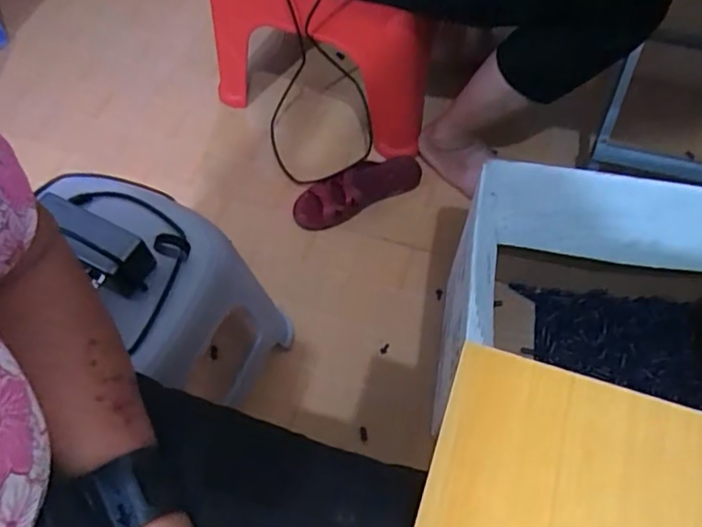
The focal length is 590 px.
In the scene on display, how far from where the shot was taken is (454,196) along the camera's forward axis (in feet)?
3.336

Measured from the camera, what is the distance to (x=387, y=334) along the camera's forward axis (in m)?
0.890

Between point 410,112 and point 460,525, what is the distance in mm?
785

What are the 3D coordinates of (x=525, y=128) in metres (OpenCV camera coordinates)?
(0.338, -0.261, 1.150)

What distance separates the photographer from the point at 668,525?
0.307 m

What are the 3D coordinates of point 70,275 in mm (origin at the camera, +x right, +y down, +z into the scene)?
(-156, 7, 329)

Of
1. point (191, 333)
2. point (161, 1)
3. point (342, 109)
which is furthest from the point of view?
point (161, 1)

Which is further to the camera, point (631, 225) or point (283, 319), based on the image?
point (283, 319)

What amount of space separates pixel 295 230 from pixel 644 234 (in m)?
0.516

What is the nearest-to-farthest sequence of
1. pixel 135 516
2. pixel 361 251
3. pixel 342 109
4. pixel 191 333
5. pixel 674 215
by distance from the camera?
1. pixel 135 516
2. pixel 191 333
3. pixel 674 215
4. pixel 361 251
5. pixel 342 109

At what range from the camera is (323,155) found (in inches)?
41.76

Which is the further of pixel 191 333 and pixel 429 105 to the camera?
pixel 429 105

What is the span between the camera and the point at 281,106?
1.101 metres

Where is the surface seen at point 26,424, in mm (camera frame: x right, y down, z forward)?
(-130, 64, 237)

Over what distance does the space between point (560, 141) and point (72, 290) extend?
98.3 cm

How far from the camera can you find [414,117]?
39.41 inches

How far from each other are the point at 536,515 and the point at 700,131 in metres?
1.180

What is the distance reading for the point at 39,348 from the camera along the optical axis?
0.306 metres

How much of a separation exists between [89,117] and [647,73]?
110.7 centimetres

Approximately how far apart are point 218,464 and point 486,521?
15.1cm

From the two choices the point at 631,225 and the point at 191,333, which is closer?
the point at 191,333

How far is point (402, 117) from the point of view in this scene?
3.280ft

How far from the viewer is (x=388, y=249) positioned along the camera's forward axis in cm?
97.8
